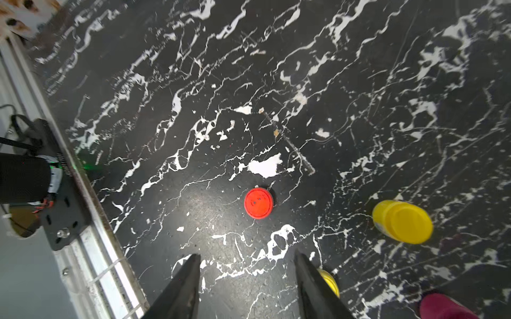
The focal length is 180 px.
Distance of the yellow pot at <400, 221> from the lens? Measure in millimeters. Around 154 millimeters
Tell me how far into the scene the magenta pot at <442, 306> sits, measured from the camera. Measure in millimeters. Around 155 millimeters
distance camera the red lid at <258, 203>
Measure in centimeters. Around 20.3 centimeters
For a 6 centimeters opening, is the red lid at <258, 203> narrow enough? Yes
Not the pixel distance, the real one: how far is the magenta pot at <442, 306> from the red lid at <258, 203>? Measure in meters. Around 0.180 meters
